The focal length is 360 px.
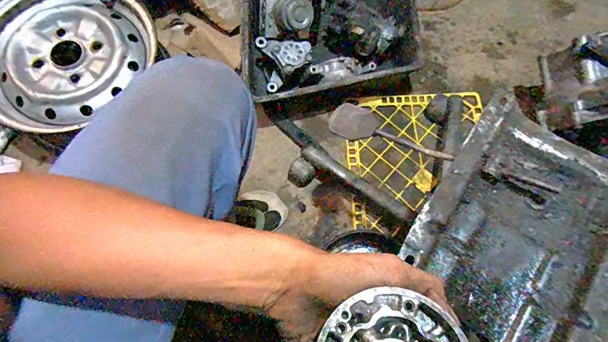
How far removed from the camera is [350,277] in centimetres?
24.0

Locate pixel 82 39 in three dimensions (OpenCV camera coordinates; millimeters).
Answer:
(-439, -262, 721)

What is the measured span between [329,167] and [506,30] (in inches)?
23.80

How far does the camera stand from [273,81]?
0.791 m

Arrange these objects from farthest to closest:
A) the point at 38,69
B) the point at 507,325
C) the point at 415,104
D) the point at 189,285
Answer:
the point at 415,104 > the point at 38,69 > the point at 507,325 > the point at 189,285

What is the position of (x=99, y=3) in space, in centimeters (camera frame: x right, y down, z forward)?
(-41.7, -34.2, 73.9)

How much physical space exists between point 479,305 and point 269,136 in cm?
57.8

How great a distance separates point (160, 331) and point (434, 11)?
0.923m

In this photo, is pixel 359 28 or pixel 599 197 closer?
pixel 599 197

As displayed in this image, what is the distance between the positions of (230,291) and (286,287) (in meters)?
0.042

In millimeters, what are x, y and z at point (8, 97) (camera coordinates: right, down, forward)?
(-561, -140, 689)

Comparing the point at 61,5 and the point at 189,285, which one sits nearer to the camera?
the point at 189,285

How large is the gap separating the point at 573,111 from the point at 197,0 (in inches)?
30.92

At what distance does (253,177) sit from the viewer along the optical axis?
791 mm

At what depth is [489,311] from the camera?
0.335 meters

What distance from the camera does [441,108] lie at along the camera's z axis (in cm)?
82.1

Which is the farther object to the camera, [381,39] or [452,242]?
[381,39]

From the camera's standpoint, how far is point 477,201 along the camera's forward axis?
0.366 metres

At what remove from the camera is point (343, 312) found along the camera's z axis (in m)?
0.235

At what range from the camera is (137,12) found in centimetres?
75.7

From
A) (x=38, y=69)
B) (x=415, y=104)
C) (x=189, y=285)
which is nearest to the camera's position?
(x=189, y=285)

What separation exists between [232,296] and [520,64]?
3.025 feet

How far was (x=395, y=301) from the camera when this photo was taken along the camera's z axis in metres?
0.237
